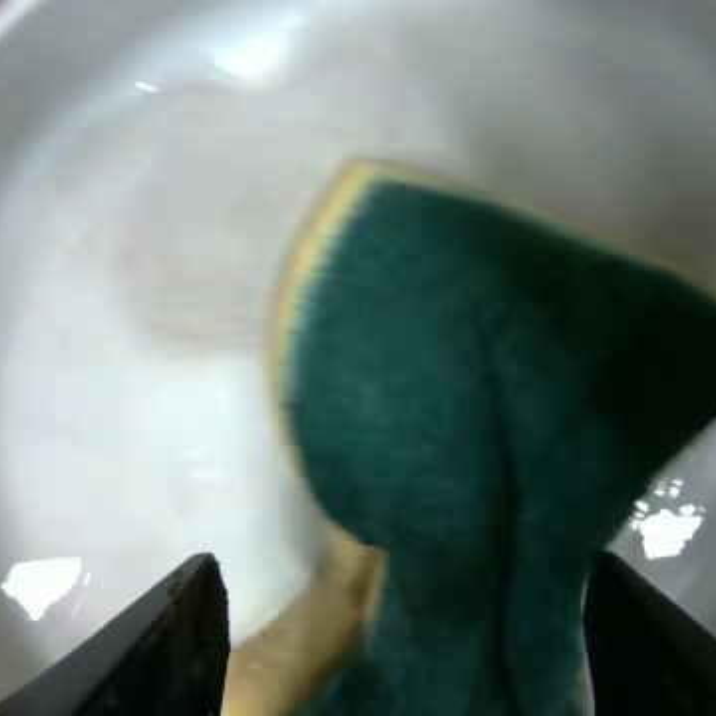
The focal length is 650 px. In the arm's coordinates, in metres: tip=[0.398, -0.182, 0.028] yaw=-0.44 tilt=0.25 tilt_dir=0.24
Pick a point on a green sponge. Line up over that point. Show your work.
Green sponge: pixel (510, 364)
Going straight down, the gripper lands at: (372, 493)
Error right in the picture ~ 0.027 m
Error up in the picture ~ 0.024 m
Picture right, in the arm's axes = (cos(yaw), sin(yaw)) = (cos(-0.44), sin(-0.44)) = (0.905, -0.426)
Picture up, in the arm's axes = (-sin(yaw), cos(yaw)) = (0.426, 0.905)
Move = error right * picture right + error up * picture up = 0.027 * (0.905, -0.426) + 0.024 * (0.426, 0.905) = (0.035, 0.010) m
Target = tip + move = (0.398, -0.182) + (0.035, 0.010) = (0.433, -0.172) m
Distance to move = sqrt(0.035**2 + 0.010**2) = 0.036 m
Already lined up (within 0.02 m)? 0.036 >= 0.02, so no
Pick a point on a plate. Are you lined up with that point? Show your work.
Plate: pixel (40, 438)
Going straight down, the gripper lands at: (372, 493)
Error right in the picture ~ -0.058 m
Error up in the picture ~ 0.013 m
Picture right, in the arm's axes = (cos(yaw), sin(yaw)) = (cos(-0.44), sin(-0.44)) = (0.905, -0.426)
Picture up, in the arm's axes = (-sin(yaw), cos(yaw)) = (0.426, 0.905)
Move = error right * picture right + error up * picture up = -0.058 * (0.905, -0.426) + 0.013 * (0.426, 0.905) = (-0.047, 0.036) m
Target = tip + move = (0.398, -0.182) + (-0.047, 0.036) = (0.351, -0.146) m
Distance to move = sqrt((-0.047)**2 + 0.036**2) = 0.059 m
Lined up (within 0.02 m)? 0.059 >= 0.02, so no
